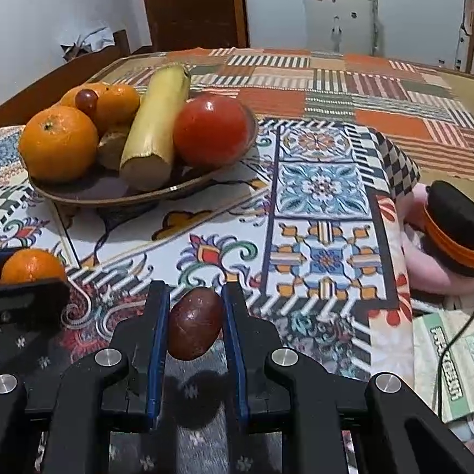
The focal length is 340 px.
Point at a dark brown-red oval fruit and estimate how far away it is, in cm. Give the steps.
Position in the image: (195, 322)
Opposite edges: (191, 360), (198, 286)
Apparent span = sqrt((198 - 191)^2 + (360 - 286)^2) = 74 px
Physical span: about 2.7 cm
Depth = focal length * physical span / apparent span = 340 * 2.7 / 74 = 12.4 cm
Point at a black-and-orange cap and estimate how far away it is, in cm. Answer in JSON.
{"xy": [466, 231], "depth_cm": 27.4}
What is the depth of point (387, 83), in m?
0.857
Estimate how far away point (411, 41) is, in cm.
154.1
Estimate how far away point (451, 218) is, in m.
0.299
